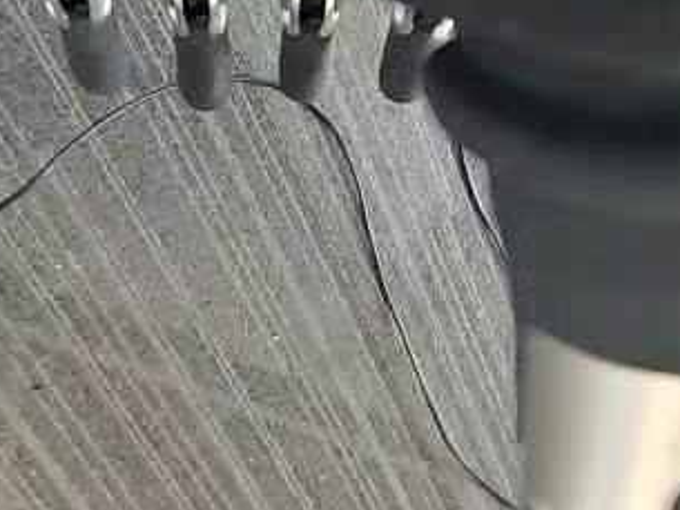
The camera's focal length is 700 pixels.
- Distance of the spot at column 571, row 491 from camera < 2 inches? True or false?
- false
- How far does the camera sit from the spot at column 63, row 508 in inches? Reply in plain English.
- The camera is 27.5 inches from the spot at column 63, row 508.
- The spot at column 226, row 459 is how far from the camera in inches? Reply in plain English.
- It's 30.6 inches away.
